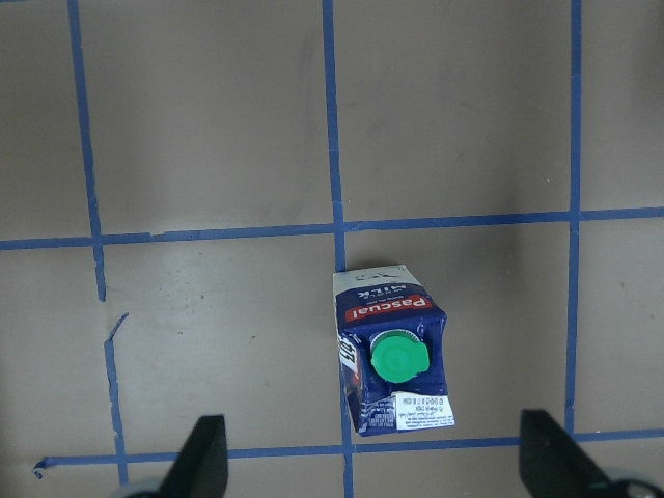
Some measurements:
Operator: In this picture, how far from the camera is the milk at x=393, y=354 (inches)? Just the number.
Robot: 11.8
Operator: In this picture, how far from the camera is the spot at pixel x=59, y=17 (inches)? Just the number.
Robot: 18.0
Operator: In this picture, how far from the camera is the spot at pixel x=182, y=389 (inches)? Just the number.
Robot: 20.1
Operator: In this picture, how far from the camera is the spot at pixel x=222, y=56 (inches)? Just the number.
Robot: 18.2
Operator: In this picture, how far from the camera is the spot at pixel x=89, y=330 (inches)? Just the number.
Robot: 19.8
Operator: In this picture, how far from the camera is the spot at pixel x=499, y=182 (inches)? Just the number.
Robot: 18.9
